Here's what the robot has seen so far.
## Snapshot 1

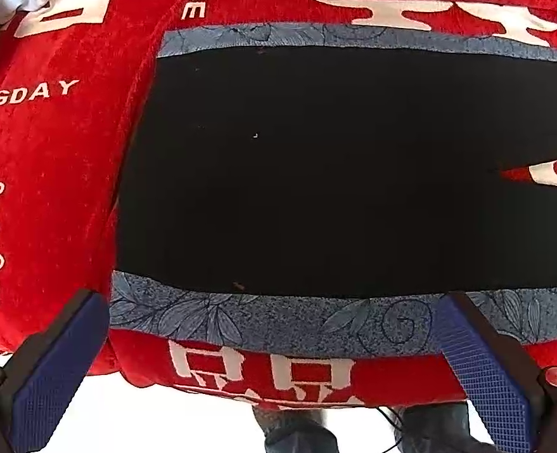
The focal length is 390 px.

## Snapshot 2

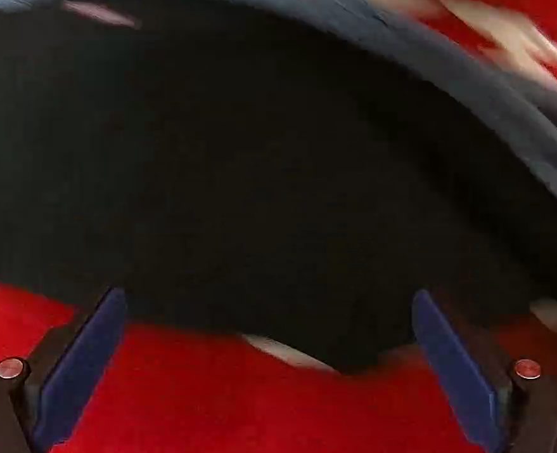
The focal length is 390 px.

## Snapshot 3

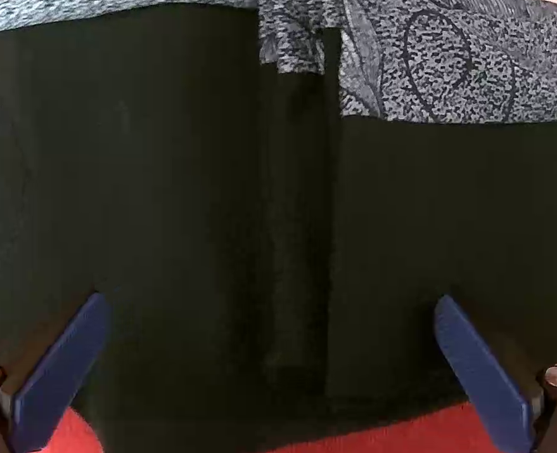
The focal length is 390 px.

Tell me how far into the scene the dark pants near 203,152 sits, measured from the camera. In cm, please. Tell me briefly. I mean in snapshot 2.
Depth: 19.9 cm.
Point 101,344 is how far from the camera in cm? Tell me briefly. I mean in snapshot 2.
9.7 cm from the camera.
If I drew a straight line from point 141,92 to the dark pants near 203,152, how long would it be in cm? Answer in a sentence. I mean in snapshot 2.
My estimate is 5.1 cm.
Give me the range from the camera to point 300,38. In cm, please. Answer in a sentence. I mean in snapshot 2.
The depth is 22.0 cm.
